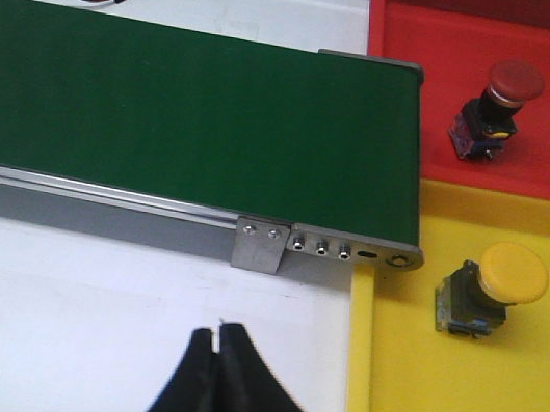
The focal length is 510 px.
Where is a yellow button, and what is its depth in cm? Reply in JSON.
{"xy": [493, 286], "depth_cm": 29.2}
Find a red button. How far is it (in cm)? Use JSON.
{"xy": [498, 99], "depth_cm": 37.5}
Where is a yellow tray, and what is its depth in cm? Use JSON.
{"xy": [446, 406], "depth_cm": 32.8}
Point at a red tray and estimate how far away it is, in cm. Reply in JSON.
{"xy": [415, 52], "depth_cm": 49.1}
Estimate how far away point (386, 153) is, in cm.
34.2
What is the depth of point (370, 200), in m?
0.323
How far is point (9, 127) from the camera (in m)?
0.336
